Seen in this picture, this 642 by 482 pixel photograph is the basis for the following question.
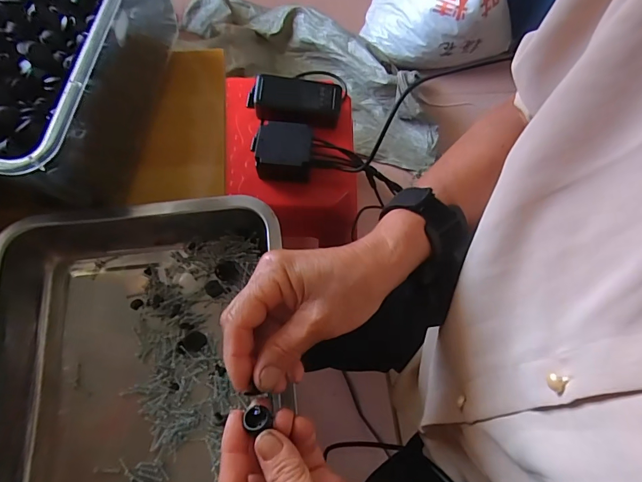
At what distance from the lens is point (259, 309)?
0.242 metres

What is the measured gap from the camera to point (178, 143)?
452 mm

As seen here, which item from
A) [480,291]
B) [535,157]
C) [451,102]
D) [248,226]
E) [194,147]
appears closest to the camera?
[535,157]

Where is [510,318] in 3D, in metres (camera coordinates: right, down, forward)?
(0.119, 0.049, 0.253)

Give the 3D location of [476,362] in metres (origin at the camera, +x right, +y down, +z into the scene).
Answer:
(0.106, 0.083, 0.275)

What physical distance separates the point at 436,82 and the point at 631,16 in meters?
1.010

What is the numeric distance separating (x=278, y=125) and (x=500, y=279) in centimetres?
44.1

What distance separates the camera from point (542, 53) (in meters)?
0.264

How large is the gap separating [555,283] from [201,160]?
1.184 ft

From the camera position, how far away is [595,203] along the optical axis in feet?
0.684

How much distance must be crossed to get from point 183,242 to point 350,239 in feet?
1.227

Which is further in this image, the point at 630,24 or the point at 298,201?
the point at 298,201

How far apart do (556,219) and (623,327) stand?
67mm

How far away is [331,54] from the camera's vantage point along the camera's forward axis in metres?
1.051

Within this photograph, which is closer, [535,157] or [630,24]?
[630,24]

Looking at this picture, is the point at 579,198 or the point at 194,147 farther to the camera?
the point at 194,147

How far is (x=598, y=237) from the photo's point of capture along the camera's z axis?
20.4 centimetres

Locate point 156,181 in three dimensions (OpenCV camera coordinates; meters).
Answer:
(-0.170, -0.062, 0.418)

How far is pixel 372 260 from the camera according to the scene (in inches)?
9.97

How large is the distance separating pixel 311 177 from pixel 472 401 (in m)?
0.433

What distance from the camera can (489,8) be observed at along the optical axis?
98.6cm

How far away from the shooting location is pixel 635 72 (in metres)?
0.182

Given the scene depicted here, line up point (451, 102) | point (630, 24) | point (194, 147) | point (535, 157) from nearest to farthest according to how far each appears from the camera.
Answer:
point (630, 24)
point (535, 157)
point (194, 147)
point (451, 102)
